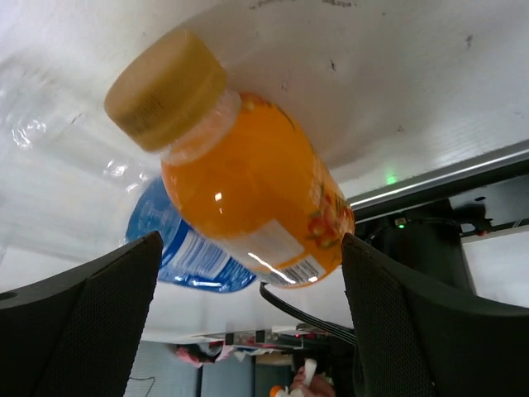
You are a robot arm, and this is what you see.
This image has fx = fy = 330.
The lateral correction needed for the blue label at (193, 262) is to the left.
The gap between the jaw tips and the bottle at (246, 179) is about 42 mm.
